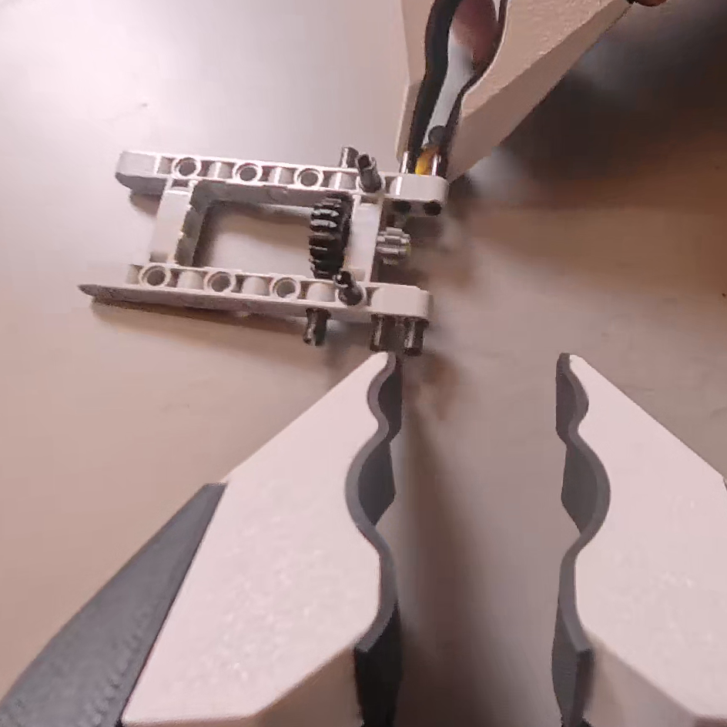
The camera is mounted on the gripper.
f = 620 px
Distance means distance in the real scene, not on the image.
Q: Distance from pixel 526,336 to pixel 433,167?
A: approximately 2.1 inches
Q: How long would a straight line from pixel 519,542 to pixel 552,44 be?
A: approximately 4.7 inches
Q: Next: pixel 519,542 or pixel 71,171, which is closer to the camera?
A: pixel 519,542
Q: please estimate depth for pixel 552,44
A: approximately 5.8 inches
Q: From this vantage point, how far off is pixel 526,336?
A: approximately 6.5 inches
